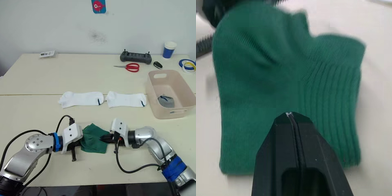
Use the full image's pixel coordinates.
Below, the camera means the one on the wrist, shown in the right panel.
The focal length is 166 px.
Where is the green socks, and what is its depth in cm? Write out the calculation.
Pixel: (268, 75)
Edge pixels: (219, 89), (360, 80)
Apparent size = √((360 - 219)² + (89 - 80)²) = 141 px
Actual size ≈ 10.2 cm
Distance = focal length · actual size / apparent size = 166 · 10.2 / 141 = 12.0 cm
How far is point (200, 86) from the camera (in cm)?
15.8
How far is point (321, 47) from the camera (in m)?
0.138
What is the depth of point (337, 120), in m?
0.102
